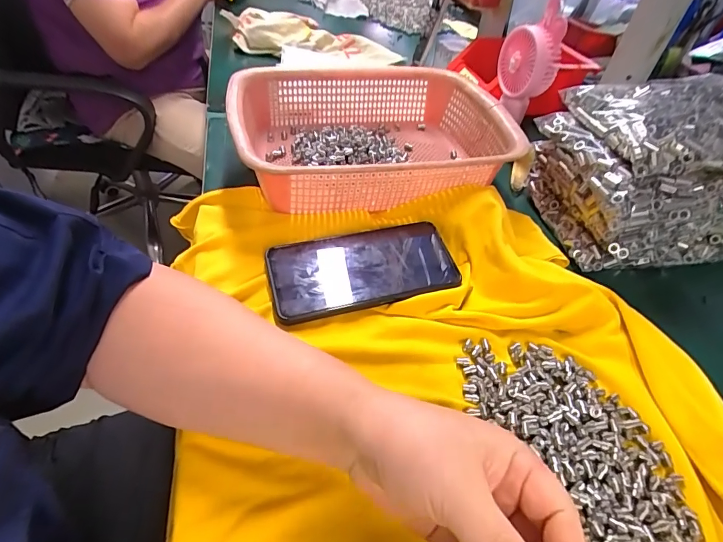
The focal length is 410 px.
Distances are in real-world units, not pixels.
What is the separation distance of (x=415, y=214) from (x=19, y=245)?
310mm

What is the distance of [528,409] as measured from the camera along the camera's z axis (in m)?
0.292

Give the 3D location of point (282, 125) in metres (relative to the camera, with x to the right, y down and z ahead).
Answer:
(-0.099, -0.181, 0.514)

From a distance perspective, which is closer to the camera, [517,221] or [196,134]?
[517,221]

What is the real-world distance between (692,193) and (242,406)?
0.394m

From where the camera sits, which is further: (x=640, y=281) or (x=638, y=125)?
(x=640, y=281)

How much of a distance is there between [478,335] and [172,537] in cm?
24.9

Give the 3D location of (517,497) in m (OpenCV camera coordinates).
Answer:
(0.072, 0.105, 0.191)

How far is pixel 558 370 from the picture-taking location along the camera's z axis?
32.4 centimetres

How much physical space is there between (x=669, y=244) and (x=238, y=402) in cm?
43.2

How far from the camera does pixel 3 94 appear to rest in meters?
0.870

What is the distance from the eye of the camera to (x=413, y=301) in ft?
1.139

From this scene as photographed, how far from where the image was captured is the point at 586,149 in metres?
0.381

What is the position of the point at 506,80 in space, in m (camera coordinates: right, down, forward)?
(0.178, -0.233, 0.505)

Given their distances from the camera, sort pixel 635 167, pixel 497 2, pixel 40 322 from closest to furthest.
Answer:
pixel 40 322 < pixel 635 167 < pixel 497 2

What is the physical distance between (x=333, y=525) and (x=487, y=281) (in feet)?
0.757

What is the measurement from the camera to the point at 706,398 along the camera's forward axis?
0.293 m

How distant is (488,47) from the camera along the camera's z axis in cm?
64.3

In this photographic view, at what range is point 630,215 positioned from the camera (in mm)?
344

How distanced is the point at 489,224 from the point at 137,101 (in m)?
0.841

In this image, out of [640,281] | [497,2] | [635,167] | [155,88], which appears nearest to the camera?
[635,167]

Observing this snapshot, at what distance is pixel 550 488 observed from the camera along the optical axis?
184mm

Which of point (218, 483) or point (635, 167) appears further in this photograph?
point (635, 167)
